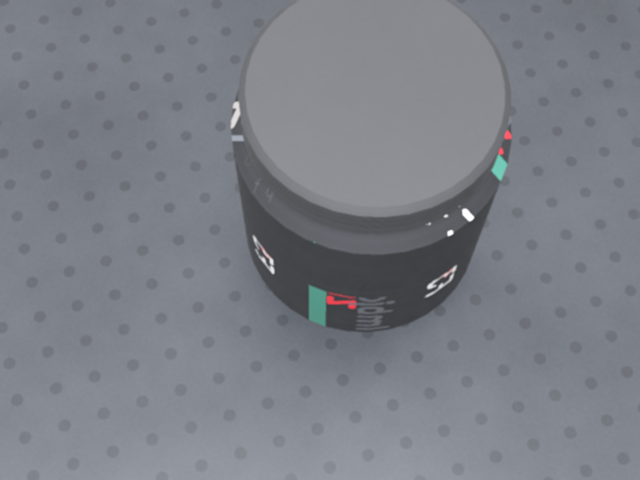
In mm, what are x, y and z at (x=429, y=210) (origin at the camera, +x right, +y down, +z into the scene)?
(29, -8, 270)

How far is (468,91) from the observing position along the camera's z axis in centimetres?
28.0

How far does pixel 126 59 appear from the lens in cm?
39.6

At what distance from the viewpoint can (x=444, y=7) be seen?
0.953 feet

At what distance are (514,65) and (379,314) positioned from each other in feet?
0.405

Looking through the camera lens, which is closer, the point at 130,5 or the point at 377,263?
the point at 377,263

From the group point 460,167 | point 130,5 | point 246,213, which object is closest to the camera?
point 460,167

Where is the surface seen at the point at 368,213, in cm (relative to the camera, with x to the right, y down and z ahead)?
(1.3, -0.7, 26.8)

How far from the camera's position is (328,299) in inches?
12.71

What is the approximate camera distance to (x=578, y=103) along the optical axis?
0.389m

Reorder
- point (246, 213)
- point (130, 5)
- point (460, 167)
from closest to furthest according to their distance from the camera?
point (460, 167)
point (246, 213)
point (130, 5)

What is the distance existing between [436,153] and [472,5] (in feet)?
0.501

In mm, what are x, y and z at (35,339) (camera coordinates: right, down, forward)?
(-97, 34, 353)

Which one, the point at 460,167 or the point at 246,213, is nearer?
the point at 460,167

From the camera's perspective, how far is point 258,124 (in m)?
0.276

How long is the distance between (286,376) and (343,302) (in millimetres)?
41

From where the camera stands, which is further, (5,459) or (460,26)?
(5,459)

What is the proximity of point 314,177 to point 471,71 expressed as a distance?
5.3 centimetres

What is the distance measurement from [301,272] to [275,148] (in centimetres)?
5.1

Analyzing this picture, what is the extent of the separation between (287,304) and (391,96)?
0.097m

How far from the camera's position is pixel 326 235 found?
0.283 m

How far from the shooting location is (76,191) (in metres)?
0.374

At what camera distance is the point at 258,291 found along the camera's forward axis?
0.360m
